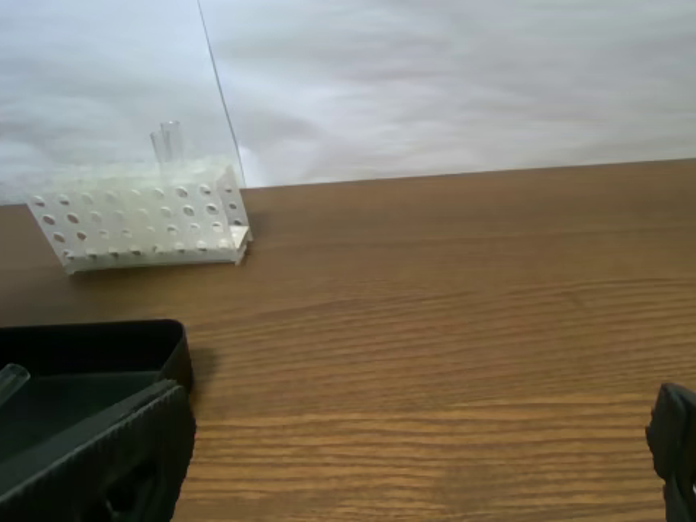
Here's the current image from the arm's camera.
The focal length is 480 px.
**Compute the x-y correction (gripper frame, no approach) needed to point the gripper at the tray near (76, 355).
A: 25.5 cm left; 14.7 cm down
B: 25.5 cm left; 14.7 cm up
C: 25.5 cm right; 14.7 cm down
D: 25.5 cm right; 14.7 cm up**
A

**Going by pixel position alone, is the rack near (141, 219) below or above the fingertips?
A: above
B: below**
A

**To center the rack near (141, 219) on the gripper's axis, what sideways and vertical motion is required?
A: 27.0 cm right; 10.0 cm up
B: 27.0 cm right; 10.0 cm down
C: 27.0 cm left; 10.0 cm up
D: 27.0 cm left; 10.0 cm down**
D

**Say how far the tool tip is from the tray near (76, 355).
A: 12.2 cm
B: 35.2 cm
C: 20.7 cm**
B

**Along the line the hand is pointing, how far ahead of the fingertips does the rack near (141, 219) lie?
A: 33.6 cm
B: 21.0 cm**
A

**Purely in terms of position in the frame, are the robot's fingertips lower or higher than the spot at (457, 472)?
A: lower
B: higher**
B

